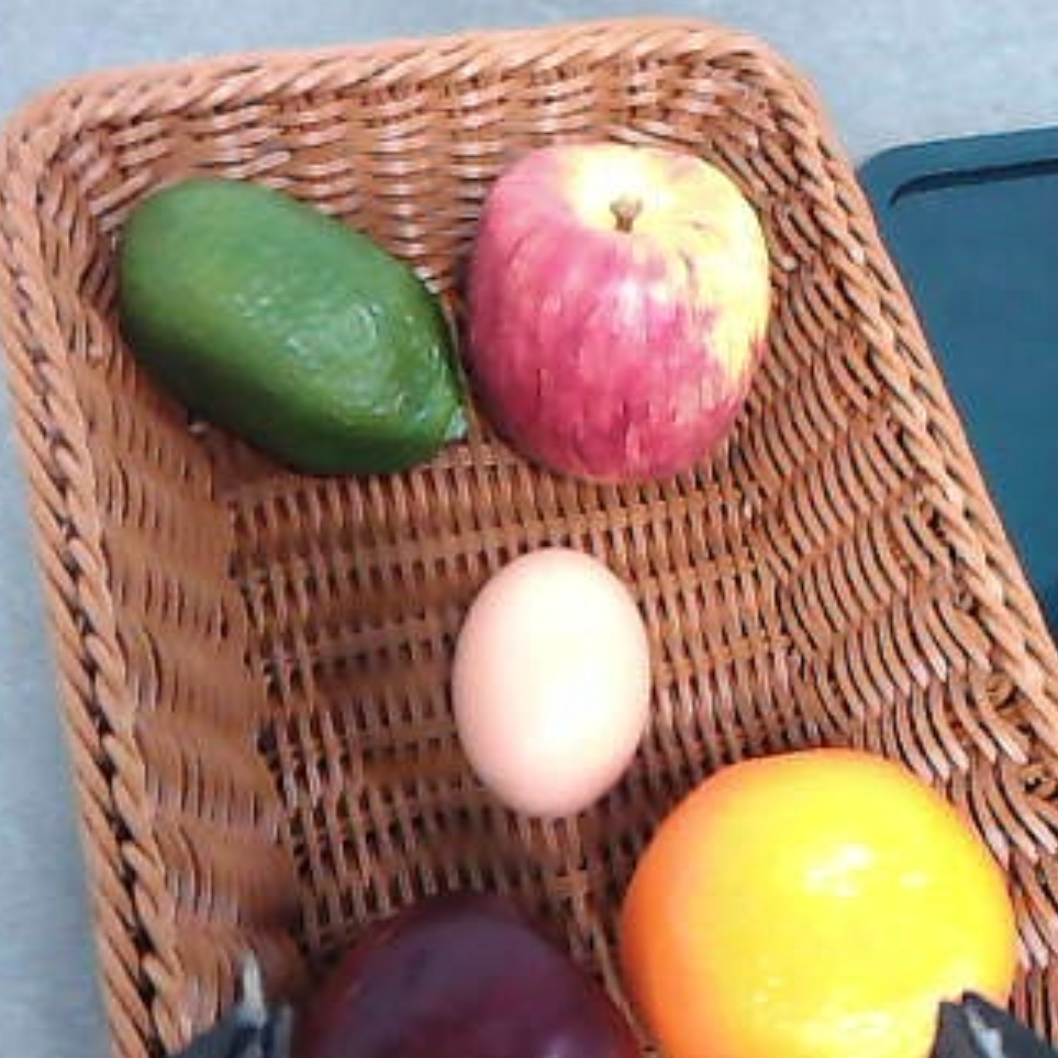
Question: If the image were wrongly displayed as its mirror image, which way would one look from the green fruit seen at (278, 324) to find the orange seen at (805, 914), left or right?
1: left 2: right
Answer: 1: left

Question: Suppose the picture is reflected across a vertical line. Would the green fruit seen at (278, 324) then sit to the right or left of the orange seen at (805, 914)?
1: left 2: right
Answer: 2: right

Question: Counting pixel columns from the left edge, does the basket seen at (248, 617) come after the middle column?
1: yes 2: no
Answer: 2: no

